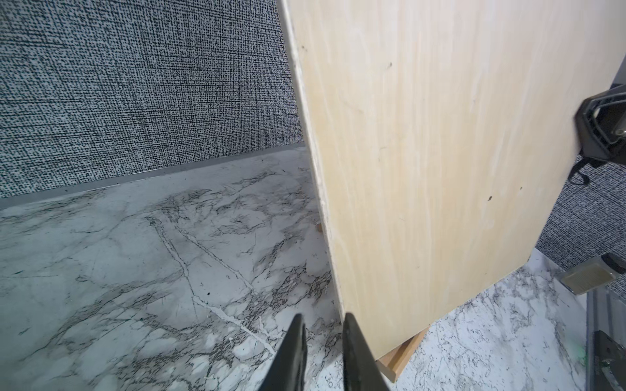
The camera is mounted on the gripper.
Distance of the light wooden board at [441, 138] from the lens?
It's roughly 13.5 cm from the lens.

